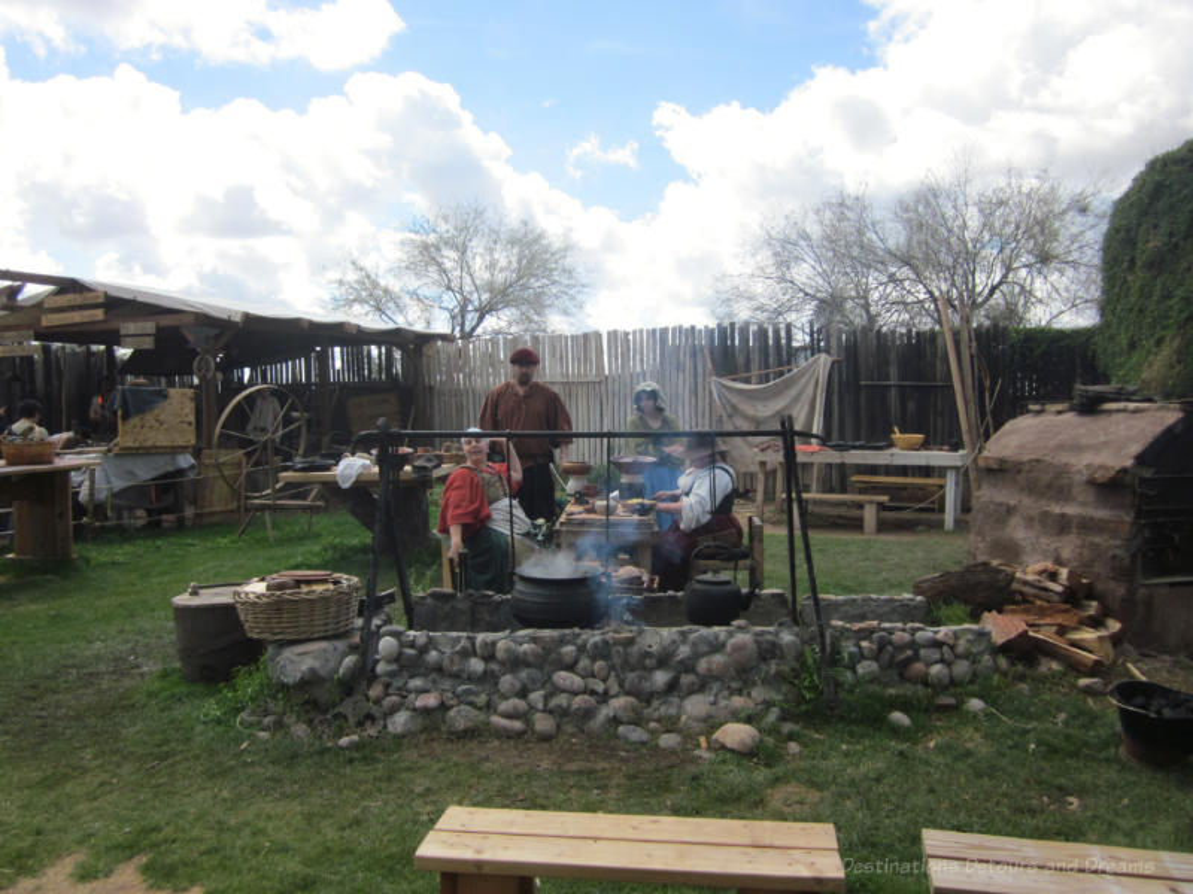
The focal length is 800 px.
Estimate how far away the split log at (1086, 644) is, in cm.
409.8
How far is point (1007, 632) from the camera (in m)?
4.062
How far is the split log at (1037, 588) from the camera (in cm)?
458.2
